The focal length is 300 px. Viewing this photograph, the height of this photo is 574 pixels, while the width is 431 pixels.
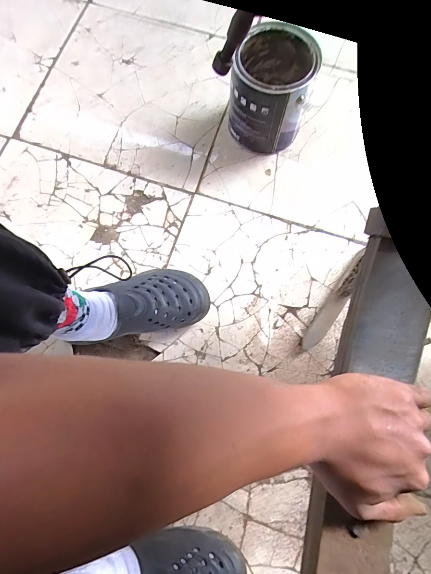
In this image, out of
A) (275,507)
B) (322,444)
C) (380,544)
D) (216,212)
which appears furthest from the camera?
(216,212)

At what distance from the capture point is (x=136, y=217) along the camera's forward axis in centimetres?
60.5

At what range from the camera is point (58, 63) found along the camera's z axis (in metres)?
0.628

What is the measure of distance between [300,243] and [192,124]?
33.5 centimetres

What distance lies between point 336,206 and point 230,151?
9.50 inches

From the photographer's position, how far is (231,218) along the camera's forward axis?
0.598 meters

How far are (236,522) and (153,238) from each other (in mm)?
507

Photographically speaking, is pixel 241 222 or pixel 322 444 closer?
pixel 322 444

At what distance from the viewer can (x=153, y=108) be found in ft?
2.043

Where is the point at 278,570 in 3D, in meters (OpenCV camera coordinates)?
(0.098, 0.441, 0.469)

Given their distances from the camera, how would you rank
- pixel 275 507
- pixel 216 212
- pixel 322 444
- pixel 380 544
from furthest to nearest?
pixel 216 212 > pixel 275 507 > pixel 380 544 > pixel 322 444

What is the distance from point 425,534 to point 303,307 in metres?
0.400

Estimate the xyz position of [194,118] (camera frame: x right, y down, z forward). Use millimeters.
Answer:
(-44, -351, 627)

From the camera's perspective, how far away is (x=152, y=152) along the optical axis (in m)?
0.624

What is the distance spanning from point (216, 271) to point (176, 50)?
1.621ft

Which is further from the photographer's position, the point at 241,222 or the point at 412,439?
the point at 241,222

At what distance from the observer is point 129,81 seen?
24.25 inches

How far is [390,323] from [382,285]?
36 millimetres

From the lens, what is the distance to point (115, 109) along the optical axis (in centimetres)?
62.5

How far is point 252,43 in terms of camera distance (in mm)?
496

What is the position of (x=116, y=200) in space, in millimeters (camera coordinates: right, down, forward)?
(-200, -176, 611)

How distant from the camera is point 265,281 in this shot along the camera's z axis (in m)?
0.572
